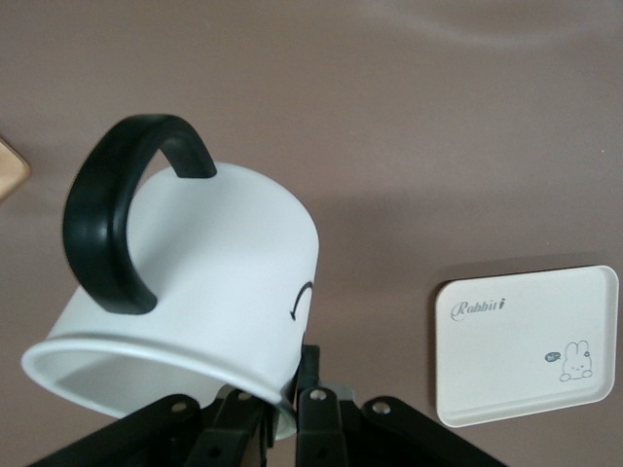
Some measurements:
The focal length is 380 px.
Distance of pixel (126,177) from the lens in mm? Leave out the unit.
98
I need to know: is pixel (48,138) over 800 mm from the camera? Yes or no?
No.
Could you figure out which of the tray near (531,344) and the cup near (205,273) is farther away?
tray
Distance of the tray near (531,344) relative to the cup near (205,273) in mm? Leave out the unit.
601
What's the distance to pixel (140,83) from the camera position in mm? Leave out the unit.
437
Would you say pixel (567,262) sits under 400 mm away from the camera? Yes or no?
No.
